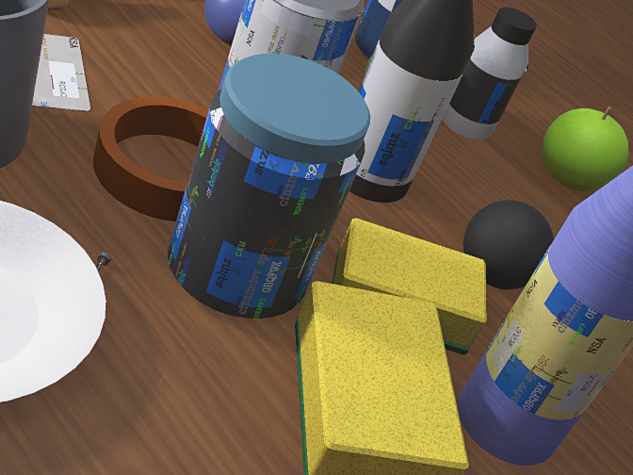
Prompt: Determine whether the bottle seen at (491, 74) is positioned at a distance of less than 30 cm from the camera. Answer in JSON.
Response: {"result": false}

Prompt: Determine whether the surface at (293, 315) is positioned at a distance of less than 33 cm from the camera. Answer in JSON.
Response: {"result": false}

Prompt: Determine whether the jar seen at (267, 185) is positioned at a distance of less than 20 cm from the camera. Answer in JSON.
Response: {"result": false}

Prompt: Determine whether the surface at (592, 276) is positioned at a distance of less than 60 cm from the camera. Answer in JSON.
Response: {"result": true}

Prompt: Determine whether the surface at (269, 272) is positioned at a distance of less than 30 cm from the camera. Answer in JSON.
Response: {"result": false}

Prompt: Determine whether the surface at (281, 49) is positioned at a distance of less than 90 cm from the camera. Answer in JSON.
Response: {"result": true}

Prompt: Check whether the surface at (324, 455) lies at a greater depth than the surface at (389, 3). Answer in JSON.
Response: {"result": false}

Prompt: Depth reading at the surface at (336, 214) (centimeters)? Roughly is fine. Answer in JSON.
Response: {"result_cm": 55}

